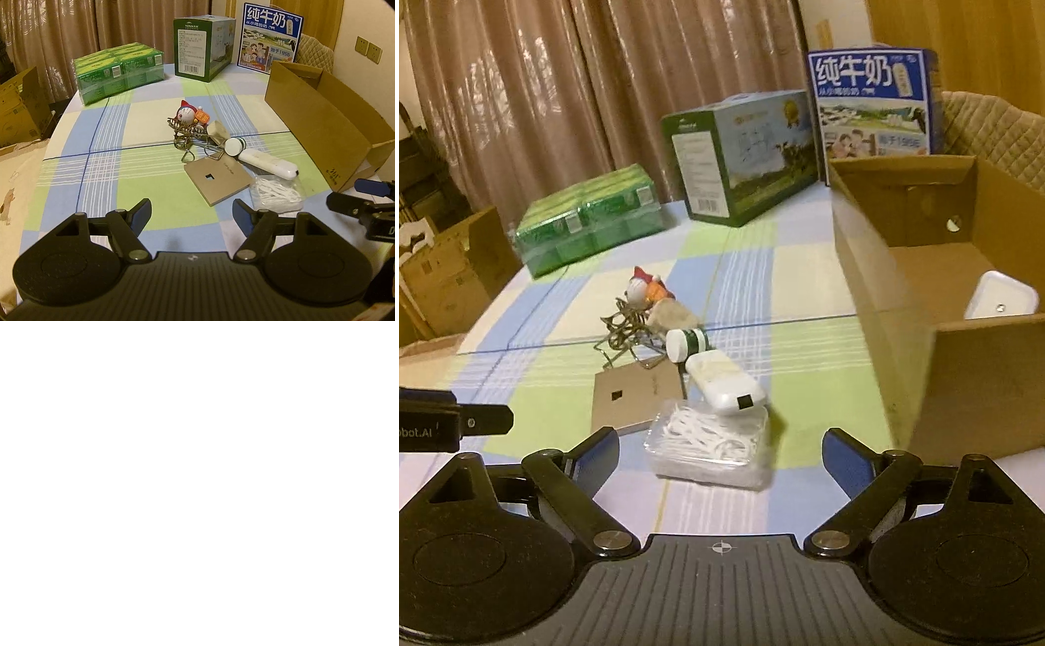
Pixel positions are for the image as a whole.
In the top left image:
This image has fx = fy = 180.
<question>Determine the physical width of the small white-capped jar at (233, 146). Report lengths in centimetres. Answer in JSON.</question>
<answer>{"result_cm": 4.0}</answer>
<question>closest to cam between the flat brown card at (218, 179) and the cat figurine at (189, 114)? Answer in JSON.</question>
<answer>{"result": "flat brown card"}</answer>
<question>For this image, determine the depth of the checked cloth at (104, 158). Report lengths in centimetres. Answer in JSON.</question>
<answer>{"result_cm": 32.6}</answer>
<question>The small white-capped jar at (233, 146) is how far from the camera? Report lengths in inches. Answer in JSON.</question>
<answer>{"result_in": 12.7}</answer>
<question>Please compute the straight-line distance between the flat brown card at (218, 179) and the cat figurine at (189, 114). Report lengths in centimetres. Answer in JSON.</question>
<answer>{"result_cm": 15.1}</answer>
